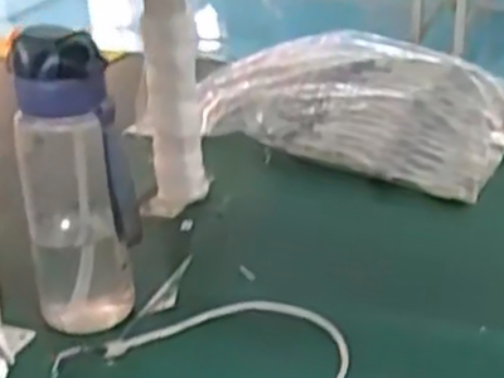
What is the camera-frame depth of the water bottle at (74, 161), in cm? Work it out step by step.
Opposite edges: (53, 25), (100, 332)
Real size across the view ≈ 24.1 cm
Size in pixels = √((100 − 53)² + (332 − 25)²) = 311 px
Focal length ≈ 850 px
Depth = focal length × real size / size in pixels = 850 × 24.1 / 311 = 65.9 cm
